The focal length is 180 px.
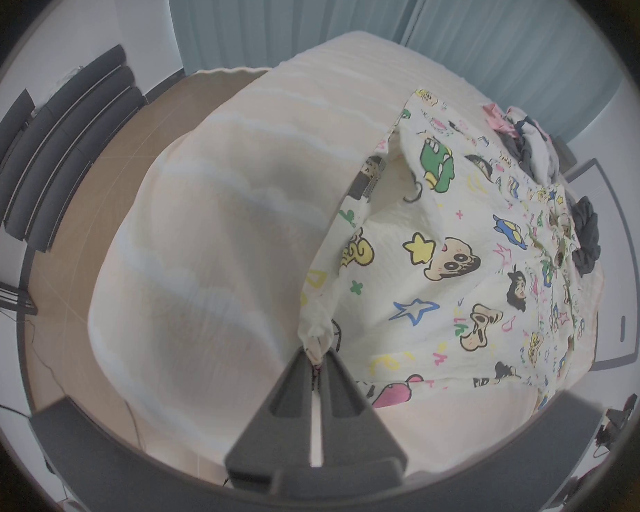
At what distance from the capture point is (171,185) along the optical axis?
0.355 ft

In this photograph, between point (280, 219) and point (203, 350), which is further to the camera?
point (280, 219)

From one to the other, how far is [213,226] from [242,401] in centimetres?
10.6

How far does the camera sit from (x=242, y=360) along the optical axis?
0.271ft

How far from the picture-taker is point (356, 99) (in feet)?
0.631

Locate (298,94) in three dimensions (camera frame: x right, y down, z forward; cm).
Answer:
(-2.6, -20.3, 17.5)

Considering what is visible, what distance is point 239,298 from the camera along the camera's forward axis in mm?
92

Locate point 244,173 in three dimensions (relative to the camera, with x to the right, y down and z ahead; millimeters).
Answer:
(-57, -63, 122)

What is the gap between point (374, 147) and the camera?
0.158 metres

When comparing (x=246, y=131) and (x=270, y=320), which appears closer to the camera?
(x=270, y=320)

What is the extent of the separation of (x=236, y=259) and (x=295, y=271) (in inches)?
1.39

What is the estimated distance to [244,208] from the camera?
0.112 metres

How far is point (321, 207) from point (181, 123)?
3.872ft

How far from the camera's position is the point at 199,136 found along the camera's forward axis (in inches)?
5.12

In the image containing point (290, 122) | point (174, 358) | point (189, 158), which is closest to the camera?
point (174, 358)

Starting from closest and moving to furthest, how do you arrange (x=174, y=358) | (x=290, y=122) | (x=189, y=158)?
(x=174, y=358)
(x=189, y=158)
(x=290, y=122)

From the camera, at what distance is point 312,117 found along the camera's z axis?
0.524 ft

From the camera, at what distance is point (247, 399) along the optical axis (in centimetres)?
7.7

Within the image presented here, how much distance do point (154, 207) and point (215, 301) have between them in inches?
3.55

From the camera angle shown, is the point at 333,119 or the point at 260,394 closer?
the point at 260,394

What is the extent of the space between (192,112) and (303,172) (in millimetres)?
1207

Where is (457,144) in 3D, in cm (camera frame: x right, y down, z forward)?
(19.0, -15.2, 18.3)
